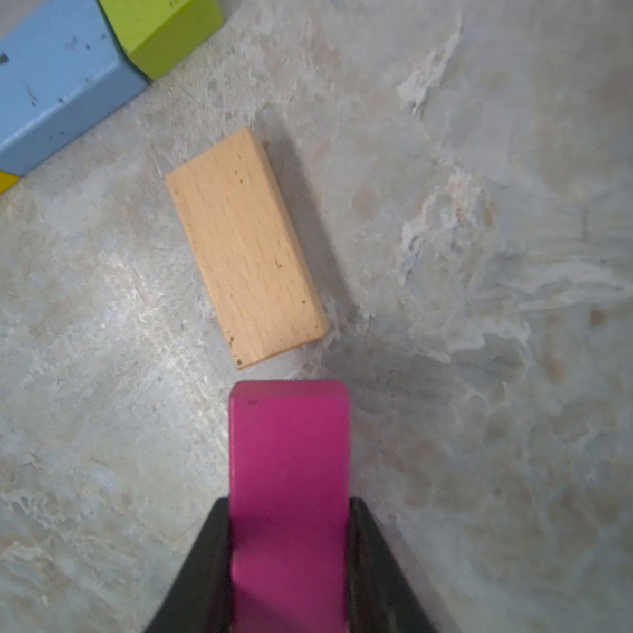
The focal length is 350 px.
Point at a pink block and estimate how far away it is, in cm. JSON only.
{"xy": [287, 416], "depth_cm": 8.8}
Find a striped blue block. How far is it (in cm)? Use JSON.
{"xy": [55, 75], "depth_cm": 11.2}
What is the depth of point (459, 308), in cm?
10.9
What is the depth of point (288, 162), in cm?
11.5
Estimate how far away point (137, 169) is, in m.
0.126
